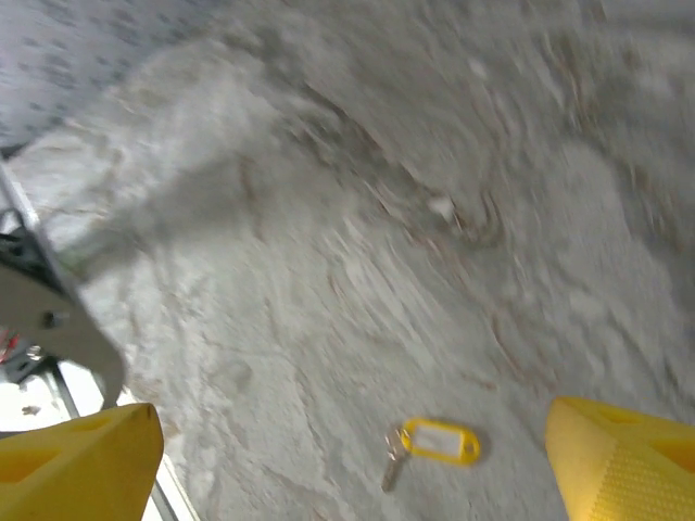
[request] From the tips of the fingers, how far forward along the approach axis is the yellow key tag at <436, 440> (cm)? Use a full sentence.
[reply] Only counting the approach direction, the yellow key tag at <436, 440> is forward of the fingertip plane by 12.4 centimeters.
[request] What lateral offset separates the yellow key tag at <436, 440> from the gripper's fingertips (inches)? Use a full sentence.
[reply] Laterally, the yellow key tag at <436, 440> lies away from the gripper tips by 2.1 inches right.
